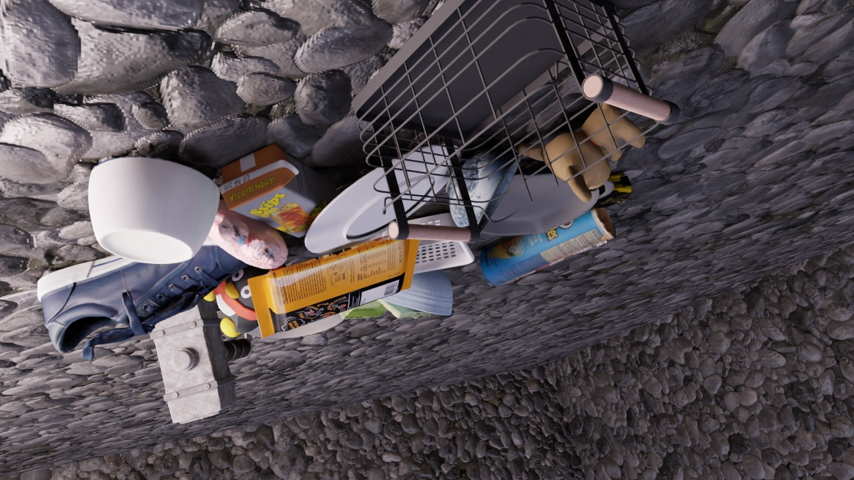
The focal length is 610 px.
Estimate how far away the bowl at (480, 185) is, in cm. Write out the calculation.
Endpoints: (496, 155), (456, 226)
Real span ≈ 9.7 cm
Span in the image = √((496 − 456)² + (226 − 155)²) = 81 px
Distance = focal length × real span / span in the image = 610 × 9.7 / 81 = 73.0 cm
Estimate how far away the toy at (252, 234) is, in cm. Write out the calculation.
Endpoints: (214, 220), (286, 260)
Real span ≈ 8.9 cm
Span in the image = √((286 − 214)² + (260 − 220)²) = 82 px
Distance = focal length × real span / span in the image = 610 × 8.9 / 82 = 66.2 cm
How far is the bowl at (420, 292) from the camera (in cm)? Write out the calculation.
Endpoints: (381, 301), (452, 301)
Real span ≈ 11.5 cm
Span in the image = 452 − 381 = 71 px
Distance = focal length × real span / span in the image = 610 × 11.5 / 71 = 98.8 cm
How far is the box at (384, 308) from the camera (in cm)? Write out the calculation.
Endpoints: (343, 314), (428, 313)
Real span ≈ 15.5 cm
Span in the image = √((428 − 343)² + (314 − 313)²) = 85 px
Distance = focal length × real span / span in the image = 610 × 15.5 / 85 = 111.2 cm
